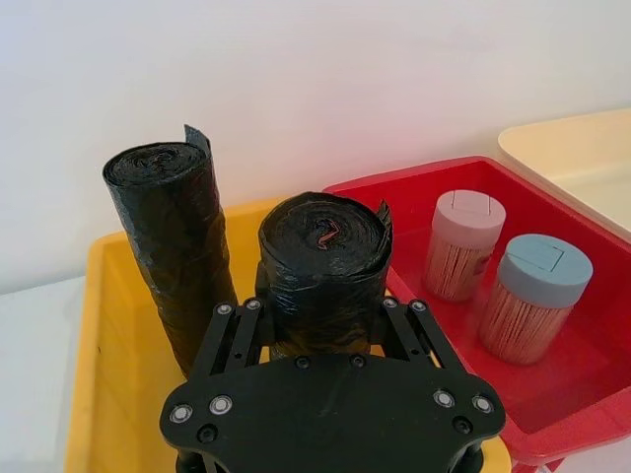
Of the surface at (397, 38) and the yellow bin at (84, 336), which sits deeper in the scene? The surface at (397, 38) is farther.
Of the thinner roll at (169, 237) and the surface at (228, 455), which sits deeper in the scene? The thinner roll at (169, 237) is farther.
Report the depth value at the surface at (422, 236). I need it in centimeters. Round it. It's 43 centimeters away.
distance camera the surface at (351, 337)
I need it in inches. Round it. 6 inches or so.
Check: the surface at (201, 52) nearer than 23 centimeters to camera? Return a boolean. False
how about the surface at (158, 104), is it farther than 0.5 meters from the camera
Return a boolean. False
